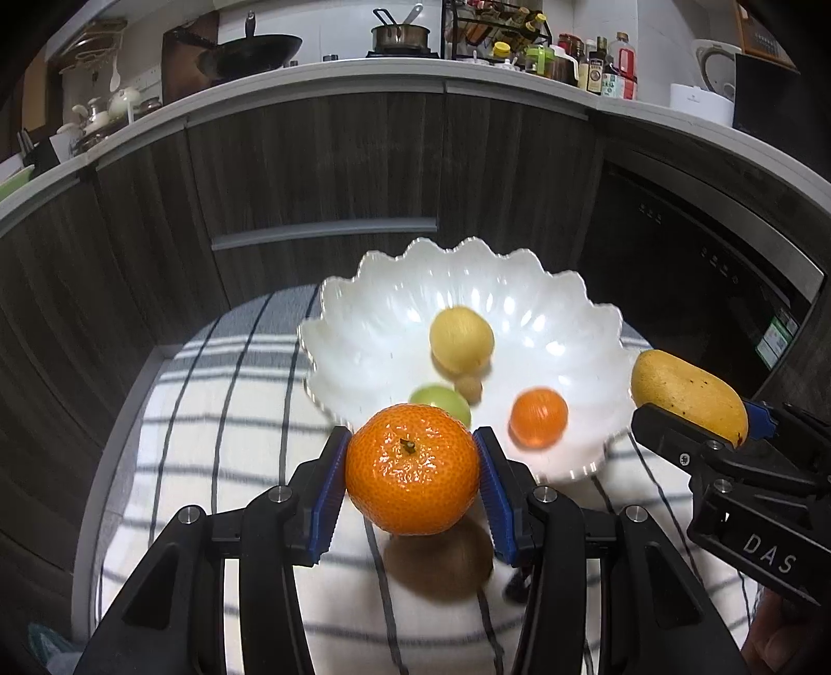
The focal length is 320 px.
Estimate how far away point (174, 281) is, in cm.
72.9
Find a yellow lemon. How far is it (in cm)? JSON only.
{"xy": [460, 334], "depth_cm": 25.5}
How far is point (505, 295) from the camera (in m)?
0.343
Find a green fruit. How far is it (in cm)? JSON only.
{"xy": [442, 394], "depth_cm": 21.3}
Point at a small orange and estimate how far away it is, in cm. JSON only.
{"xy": [414, 460], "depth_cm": 9.0}
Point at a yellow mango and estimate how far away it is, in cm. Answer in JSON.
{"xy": [665, 380], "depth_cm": 10.9}
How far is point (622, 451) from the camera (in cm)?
23.1
